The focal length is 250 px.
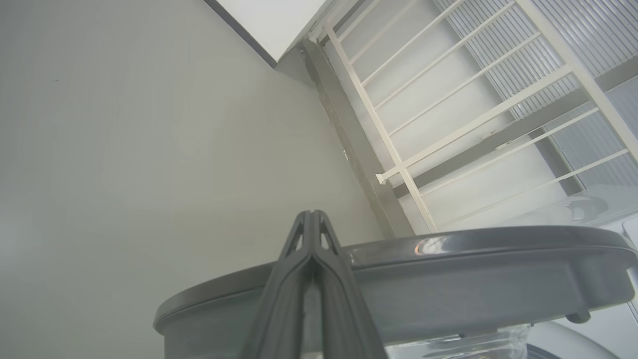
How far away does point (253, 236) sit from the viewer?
0.69m

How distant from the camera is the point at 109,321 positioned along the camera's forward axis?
0.42 m

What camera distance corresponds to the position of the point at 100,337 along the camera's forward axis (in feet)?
1.31

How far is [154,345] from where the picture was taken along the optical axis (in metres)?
0.45

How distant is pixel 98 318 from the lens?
1.340 feet

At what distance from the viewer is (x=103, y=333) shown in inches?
15.93

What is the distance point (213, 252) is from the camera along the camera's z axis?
0.60 metres

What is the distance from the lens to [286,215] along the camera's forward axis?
79.4 centimetres
